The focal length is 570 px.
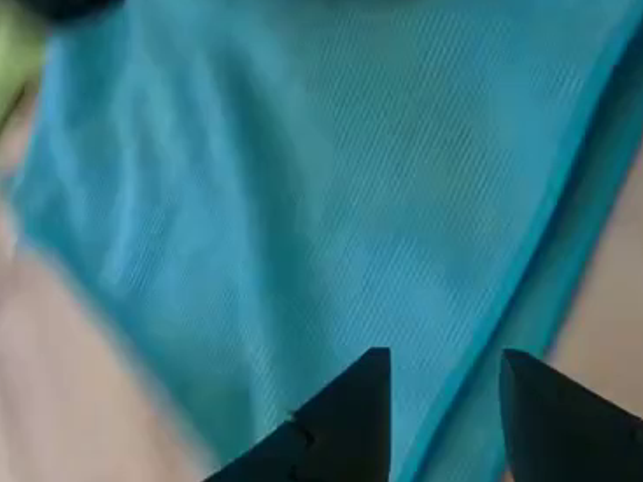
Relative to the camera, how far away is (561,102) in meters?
0.145

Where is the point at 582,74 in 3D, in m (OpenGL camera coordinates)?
(0.067, 0.043, -0.141)

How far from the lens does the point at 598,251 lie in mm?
137

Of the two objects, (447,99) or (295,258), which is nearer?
(447,99)

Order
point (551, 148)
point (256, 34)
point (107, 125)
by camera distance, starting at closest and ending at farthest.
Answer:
1. point (551, 148)
2. point (256, 34)
3. point (107, 125)

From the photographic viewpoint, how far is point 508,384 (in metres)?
0.093

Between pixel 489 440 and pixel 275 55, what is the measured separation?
15.2 cm

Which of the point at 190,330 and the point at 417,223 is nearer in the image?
the point at 417,223

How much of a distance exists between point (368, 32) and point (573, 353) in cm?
11.9

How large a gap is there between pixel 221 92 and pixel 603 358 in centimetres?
17.0

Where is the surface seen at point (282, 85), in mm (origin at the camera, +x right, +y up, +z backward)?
(-13, 56, -211)

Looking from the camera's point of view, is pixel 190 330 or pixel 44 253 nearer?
pixel 190 330

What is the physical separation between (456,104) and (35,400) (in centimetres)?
26.4

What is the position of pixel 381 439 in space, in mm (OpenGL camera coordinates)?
(9, -30, -83)

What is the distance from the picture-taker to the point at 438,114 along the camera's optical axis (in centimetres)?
16.9

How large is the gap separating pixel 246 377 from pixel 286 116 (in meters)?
0.096

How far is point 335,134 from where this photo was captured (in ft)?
0.637

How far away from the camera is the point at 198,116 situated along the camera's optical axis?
0.242 m

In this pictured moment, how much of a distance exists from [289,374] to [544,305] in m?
0.092

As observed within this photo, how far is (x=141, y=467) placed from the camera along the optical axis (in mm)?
246

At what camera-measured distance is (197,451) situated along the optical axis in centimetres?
22.4

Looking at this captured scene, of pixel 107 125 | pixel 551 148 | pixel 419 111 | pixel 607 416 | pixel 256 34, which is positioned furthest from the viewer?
pixel 107 125

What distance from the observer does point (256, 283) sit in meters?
0.213
